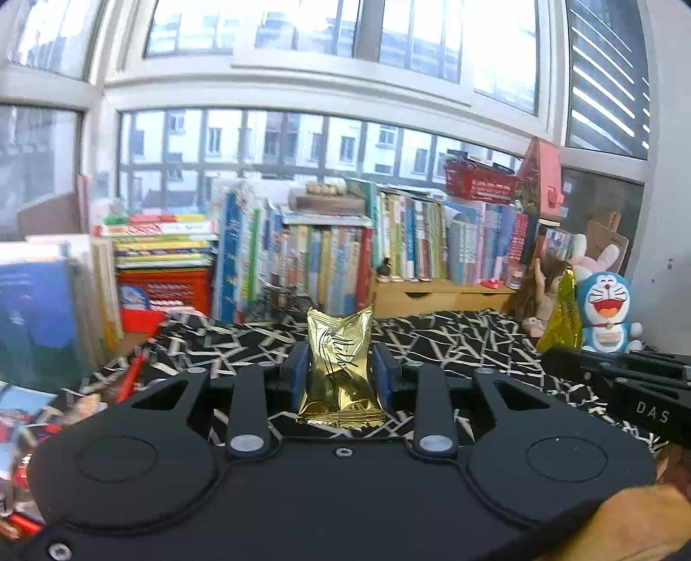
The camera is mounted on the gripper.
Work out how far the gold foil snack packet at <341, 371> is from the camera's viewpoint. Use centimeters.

13.1 centimeters

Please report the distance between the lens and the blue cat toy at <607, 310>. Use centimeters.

61.6 centimeters

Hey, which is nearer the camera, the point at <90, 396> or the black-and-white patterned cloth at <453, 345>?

the point at <90, 396>

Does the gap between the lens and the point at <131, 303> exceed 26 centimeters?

yes

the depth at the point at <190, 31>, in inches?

26.6 inches

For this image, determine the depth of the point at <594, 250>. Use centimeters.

78.5 centimeters

